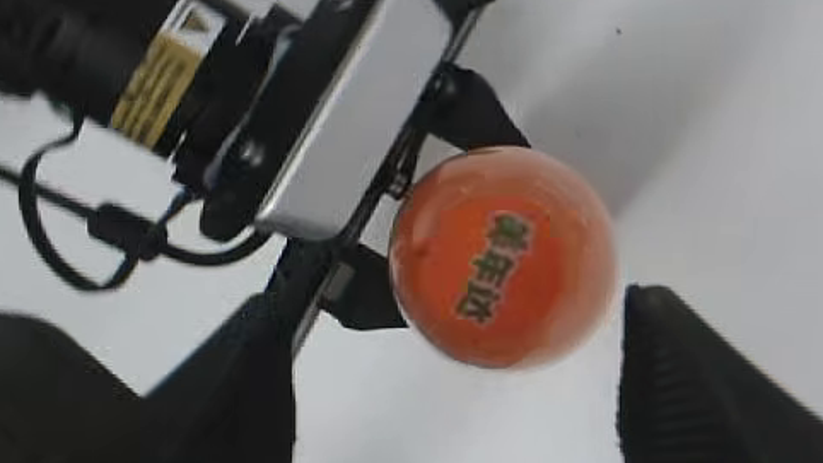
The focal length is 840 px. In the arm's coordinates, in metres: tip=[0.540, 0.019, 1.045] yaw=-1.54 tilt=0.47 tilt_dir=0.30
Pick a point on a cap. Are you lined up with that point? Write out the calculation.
Cap: pixel (502, 255)
Going straight down, the gripper lands at: (488, 314)
Error right in the image ≈ 0.003 m
Error up in the image ≈ 0.012 m
Image right, in the arm's axes = (cos(yaw), sin(yaw)) = (cos(-1.54), sin(-1.54)) = (0.031, -1.000)
Image up, in the arm's axes = (-sin(yaw), cos(yaw)) = (1.000, 0.031)
Move = error right * image right + error up * image up = 0.003 * (0.031, -1.000) + 0.012 * (1.000, 0.031) = (0.012, -0.003) m
New position = tip + move = (0.540, 0.019) + (0.012, -0.003) = (0.552, 0.016) m
Distance to move = sqrt(0.012^2 + (-0.003)^2) = 0.012 m
Lined up (within 0.02 m)? 0.012 < 0.02, so yes
